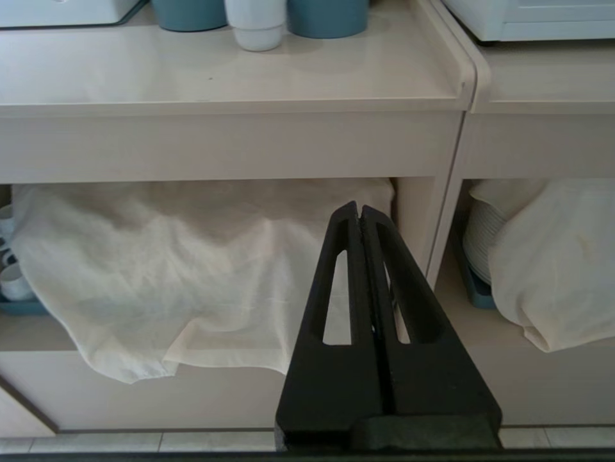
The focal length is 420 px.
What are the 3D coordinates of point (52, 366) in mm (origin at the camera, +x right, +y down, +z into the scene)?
(-498, 264, 829)

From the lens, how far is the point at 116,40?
0.584 m

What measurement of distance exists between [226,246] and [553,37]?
22.06 inches

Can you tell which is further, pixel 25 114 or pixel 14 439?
pixel 14 439

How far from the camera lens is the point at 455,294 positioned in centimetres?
84.4

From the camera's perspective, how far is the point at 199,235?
28.51 inches

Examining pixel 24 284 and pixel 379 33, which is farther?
pixel 24 284

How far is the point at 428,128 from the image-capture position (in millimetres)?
456

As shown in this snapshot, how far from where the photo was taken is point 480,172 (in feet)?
1.633

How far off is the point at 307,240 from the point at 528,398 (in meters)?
0.632

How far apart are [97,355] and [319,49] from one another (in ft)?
2.174

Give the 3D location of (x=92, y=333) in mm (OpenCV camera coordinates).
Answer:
(-397, 190, 784)

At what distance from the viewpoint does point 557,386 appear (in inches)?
33.88

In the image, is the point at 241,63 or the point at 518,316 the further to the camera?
the point at 518,316

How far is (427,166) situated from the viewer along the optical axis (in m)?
0.493

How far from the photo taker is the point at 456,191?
0.516m

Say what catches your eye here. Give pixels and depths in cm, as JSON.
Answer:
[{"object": "cup", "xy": [256, 24], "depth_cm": 51.1}]

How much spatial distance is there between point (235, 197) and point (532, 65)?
1.672 feet
